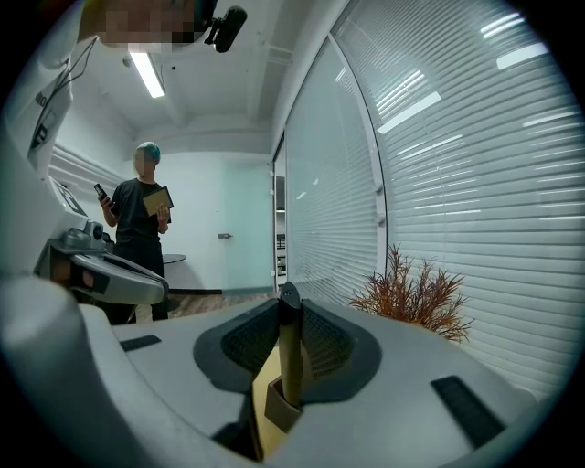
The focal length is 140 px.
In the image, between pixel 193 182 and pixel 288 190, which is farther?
pixel 193 182

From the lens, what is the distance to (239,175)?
7.349 feet

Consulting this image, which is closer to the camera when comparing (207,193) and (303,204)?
(303,204)

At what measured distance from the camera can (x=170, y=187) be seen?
75.87 inches

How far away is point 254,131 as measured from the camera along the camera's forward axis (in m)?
2.291

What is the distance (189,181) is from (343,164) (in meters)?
2.593

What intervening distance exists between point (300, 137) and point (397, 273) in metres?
1.168

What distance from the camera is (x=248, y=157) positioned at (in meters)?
2.272

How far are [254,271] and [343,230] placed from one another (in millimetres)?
2076

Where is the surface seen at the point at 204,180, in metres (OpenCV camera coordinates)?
(-1.560, -0.921, 2.087)

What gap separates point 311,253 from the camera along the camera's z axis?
898mm

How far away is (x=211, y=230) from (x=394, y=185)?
2465 mm

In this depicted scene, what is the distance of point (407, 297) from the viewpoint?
200mm

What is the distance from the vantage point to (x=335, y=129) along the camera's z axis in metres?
0.574

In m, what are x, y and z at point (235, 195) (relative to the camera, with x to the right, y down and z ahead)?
(-1.000, -0.654, 2.231)

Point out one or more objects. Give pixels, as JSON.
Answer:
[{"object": "remote control", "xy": [290, 352]}]

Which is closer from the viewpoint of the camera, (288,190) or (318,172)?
(318,172)

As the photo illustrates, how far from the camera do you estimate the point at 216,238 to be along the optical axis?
2.159 m
